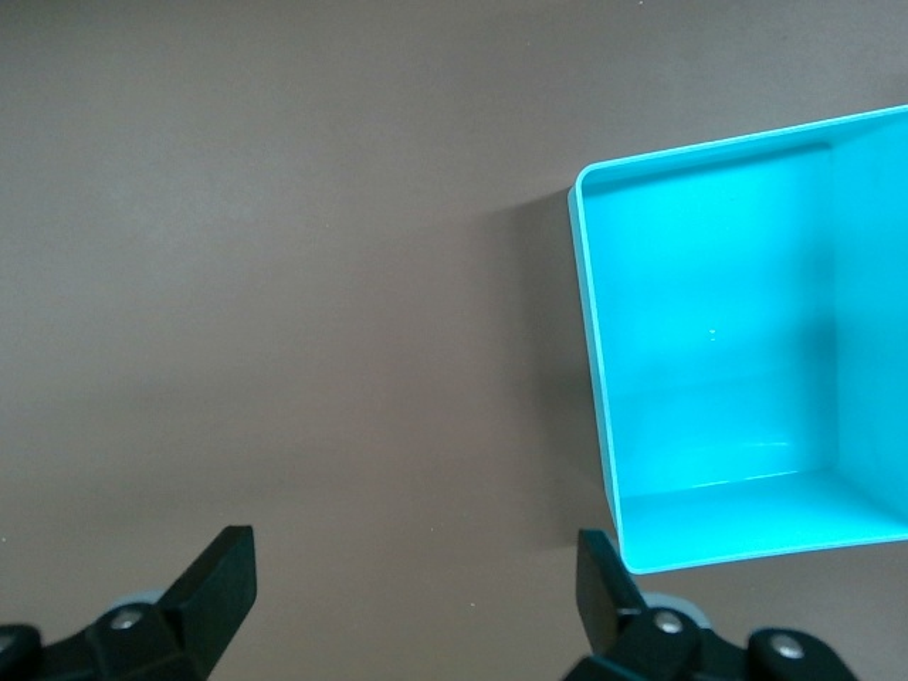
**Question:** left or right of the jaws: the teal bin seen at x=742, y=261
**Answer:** right

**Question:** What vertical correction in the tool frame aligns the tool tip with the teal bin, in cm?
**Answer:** up 9.4

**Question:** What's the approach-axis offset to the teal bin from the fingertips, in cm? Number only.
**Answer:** 32.5

